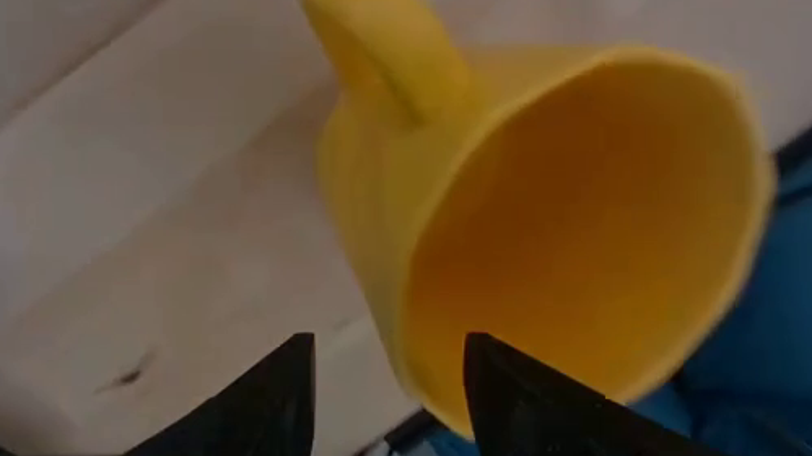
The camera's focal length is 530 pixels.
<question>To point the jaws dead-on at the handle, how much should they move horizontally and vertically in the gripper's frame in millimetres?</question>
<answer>Left by 2 millimetres, up by 59 millimetres.</answer>
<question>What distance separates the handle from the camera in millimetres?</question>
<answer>Around 93 millimetres.</answer>
